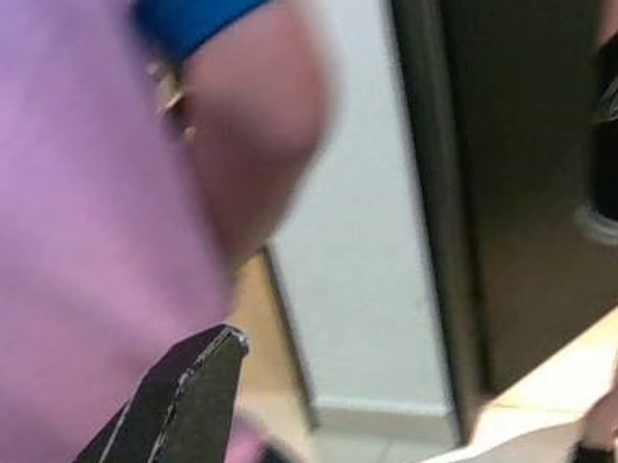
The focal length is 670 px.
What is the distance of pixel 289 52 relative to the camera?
0.31 meters

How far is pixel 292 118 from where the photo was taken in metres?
0.32

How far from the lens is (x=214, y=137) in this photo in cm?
32.4

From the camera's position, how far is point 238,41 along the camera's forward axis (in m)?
0.30

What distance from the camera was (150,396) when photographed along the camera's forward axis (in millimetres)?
86

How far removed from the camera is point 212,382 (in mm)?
98

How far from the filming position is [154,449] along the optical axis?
77 mm
